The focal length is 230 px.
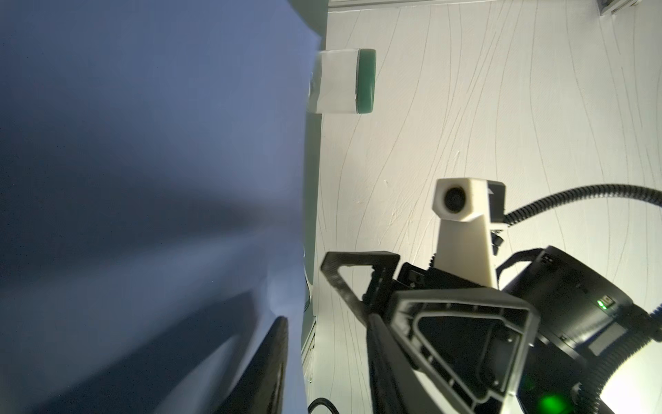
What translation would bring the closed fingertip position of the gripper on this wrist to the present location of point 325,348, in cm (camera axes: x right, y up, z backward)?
(-0.6, -32.5, -53.0)

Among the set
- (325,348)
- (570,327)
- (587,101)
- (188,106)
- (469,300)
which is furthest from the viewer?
(325,348)

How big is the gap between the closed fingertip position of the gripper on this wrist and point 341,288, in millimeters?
88

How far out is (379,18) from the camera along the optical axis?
0.498 metres

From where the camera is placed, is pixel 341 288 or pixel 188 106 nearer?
pixel 188 106

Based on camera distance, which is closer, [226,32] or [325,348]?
[226,32]

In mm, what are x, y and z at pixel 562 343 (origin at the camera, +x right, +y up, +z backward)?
(180, -103, -177)

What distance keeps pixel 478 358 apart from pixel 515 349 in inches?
0.77

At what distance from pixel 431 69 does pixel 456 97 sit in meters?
0.075

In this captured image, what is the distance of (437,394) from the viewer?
0.589 feet

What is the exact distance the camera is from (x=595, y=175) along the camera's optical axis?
465mm

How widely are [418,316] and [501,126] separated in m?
0.519

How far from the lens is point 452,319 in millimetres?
126

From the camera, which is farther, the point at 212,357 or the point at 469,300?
the point at 469,300

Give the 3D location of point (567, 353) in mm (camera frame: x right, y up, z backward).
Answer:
(182, -109, -175)

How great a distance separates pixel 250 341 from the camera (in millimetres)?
112

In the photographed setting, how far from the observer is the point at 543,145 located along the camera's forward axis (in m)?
0.477

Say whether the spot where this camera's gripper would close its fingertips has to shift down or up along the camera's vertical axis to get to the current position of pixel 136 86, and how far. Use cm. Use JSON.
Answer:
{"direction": "up", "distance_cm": 7.3}

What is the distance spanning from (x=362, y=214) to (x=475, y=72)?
36.5 centimetres

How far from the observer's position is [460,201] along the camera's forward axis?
0.595 feet

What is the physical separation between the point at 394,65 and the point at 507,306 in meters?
0.501

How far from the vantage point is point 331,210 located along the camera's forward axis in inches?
22.29

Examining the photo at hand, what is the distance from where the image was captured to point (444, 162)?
0.508 meters

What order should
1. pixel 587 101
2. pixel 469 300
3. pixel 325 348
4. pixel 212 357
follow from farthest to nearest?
pixel 325 348 > pixel 587 101 > pixel 469 300 > pixel 212 357

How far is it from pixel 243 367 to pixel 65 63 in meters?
0.117

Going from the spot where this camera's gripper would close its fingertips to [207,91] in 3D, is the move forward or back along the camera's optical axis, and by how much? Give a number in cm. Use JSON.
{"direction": "back", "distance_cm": 3.5}

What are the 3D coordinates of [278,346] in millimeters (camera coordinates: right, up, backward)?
(-16, -45, -75)
